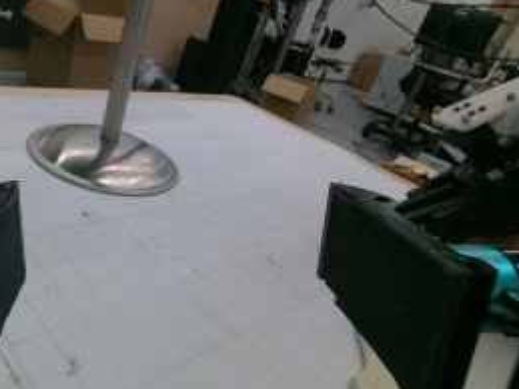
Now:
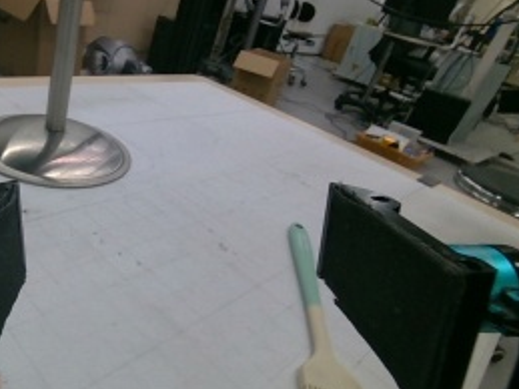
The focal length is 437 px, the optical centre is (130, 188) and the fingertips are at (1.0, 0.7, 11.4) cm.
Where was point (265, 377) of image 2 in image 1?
[320, 384]
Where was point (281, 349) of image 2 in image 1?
[334, 360]
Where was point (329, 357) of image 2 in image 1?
[380, 371]
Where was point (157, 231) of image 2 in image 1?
[208, 241]
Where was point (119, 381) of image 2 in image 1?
[184, 376]
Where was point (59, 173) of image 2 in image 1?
[111, 180]
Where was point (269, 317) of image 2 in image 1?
[320, 329]
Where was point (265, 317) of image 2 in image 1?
[316, 329]
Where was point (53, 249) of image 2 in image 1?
[113, 251]
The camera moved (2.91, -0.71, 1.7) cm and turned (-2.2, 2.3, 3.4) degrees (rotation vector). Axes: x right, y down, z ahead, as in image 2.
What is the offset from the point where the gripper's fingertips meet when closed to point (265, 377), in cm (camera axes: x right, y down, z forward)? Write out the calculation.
Match in image 1: (320, 384)
Lens distortion: small
Without the rotation = (320, 384) rotated by (2.2, -2.3, -3.4) degrees = (307, 350)
Shift in x = 307 - 265 = 42 px
Pixels from centre = 307 - 130 = 177 px
Depth = (focal length × move right - pixels from centre × move ahead) / shift = (437 × 2.91 - 177 × 1.7) / 42 = (1271.67 - 300.9) / 42 = 970.77 / 42 = 23.1 cm
Right of the camera = (x - centre x) × depth / focal length = (265 - 130) × 23.1 / 437 = 7.1 cm
Down from the camera = (y - centre y) × depth / focal length = (377 - 188) × 23.1 / 437 = 10.0 cm
From the fingertips = (right, down, depth) - fingertips = (7.1, 10.0, 23.1) - (1.0, 0.7, 11.4) = (6.1, 9.3, 11.7) cm
If I closed now, would that point be between the fingertips? no
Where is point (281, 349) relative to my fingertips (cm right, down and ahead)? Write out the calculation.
Match in image 1: (334, 360)
Lens distortion: small
Without the rotation = (334, 360) rotated by (2.2, -2.3, -3.4) degrees = (319, 327)
Shift in x = 319 - 281 = 38 px
Pixels from centre = 319 - 130 = 189 px
Depth = (focal length × move right - pixels from centre × move ahead) / shift = (437 × 2.91 - 189 × 1.7) / 38 = (1271.67 - 321.3) / 38 = 950.37 / 38 = 25.0 cm
Right of the camera = (x - centre x) × depth / focal length = (281 - 130) × 25.0 / 437 = 8.6 cm
Down from the camera = (y - centre y) × depth / focal length = (349 - 188) × 25.0 / 437 = 9.2 cm
From the fingertips = (right, down, depth) - fingertips = (8.6, 9.2, 25.0) - (1.0, 0.7, 11.4) = (7.6, 8.5, 13.6) cm
If I closed now, would that point be between the fingertips? no
